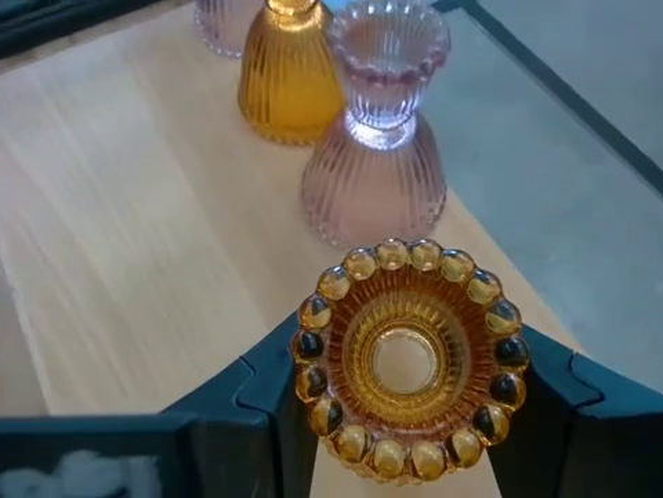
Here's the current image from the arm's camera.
the point at (600, 325) depth value (centimetres): 117.1
spatial distance the point at (462, 132) to the point at (214, 165) (centimetres): 138.6
the point at (105, 386) ↔ the point at (631, 97) distance (centimetres): 184.9
farther from lens, the point at (261, 116) or the point at (462, 132): point at (462, 132)
relative depth the point at (631, 97) wrt the point at (214, 165) (centimetres): 128.1
true distance the point at (332, 396) to the point at (261, 116) (centimetres): 18.1
